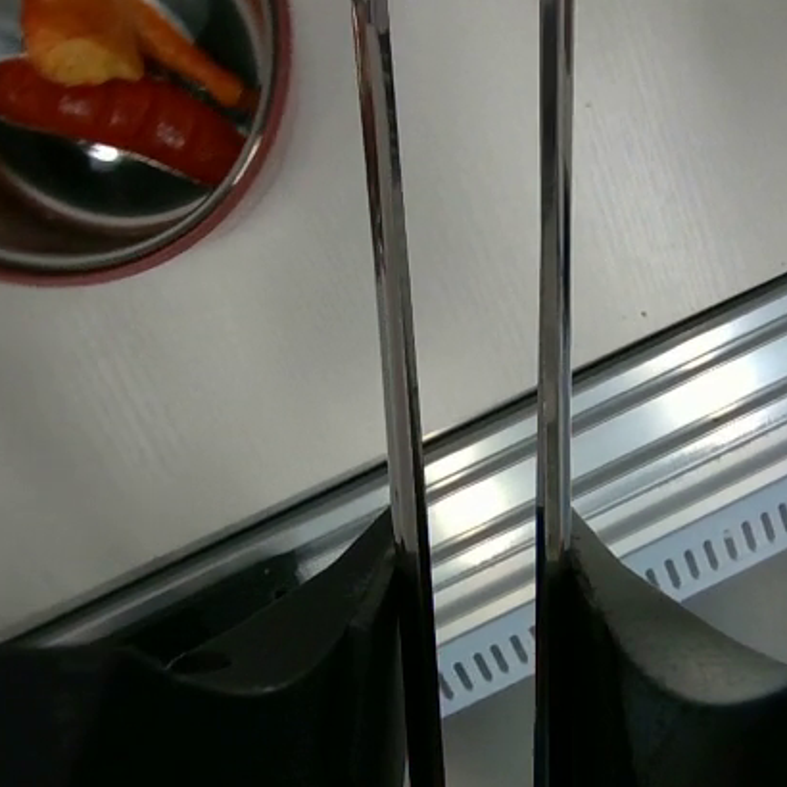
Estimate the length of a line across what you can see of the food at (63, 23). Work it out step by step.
Physical span: about 3.4 cm
Endpoints: (21, 28), (128, 16)
Apparent span = sqrt((128 - 21)^2 + (28 - 16)^2) = 108 px
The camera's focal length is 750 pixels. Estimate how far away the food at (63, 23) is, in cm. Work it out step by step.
Distance = focal length * physical span / apparent span = 750 * 3.4 / 108 = 23.6 cm
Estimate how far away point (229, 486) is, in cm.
34.0
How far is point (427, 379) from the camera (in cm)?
34.2
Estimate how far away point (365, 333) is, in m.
0.33
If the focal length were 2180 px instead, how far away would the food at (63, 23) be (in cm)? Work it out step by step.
Distance = focal length * physical span / apparent span = 2180 * 3.4 / 108 = 68.6 cm
